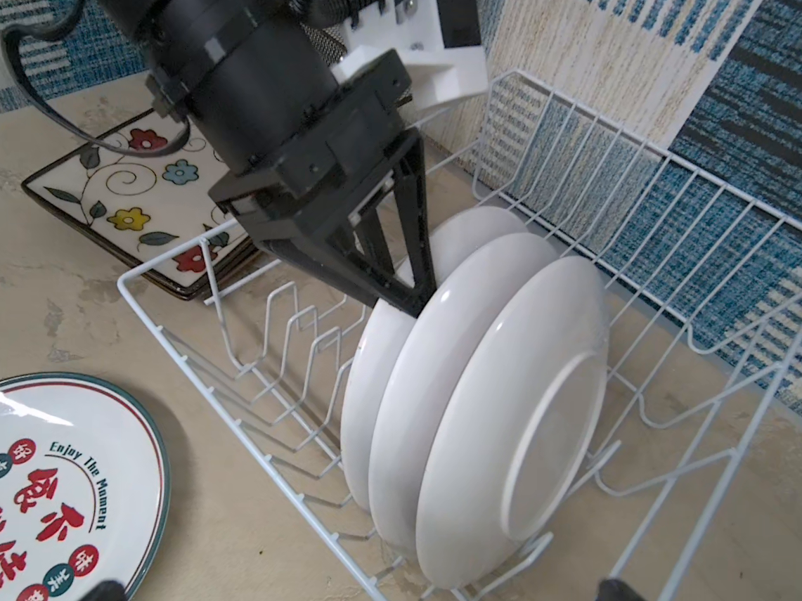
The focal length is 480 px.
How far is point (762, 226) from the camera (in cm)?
41.8
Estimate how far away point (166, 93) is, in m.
0.176
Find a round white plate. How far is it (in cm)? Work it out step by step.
Pixel: (520, 417)
Edges: (446, 588), (589, 262)
Size in pixels = √((589 - 446)² + (588 - 262)²) = 356 px
True size ≈ 18.9 cm
Depth = focal length × true size / size in pixels = 480 × 18.9 / 356 = 25.5 cm
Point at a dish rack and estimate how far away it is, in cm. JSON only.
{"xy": [717, 271], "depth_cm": 46.1}
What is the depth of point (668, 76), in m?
0.421
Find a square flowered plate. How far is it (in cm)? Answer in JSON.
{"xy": [140, 204], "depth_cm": 46.4}
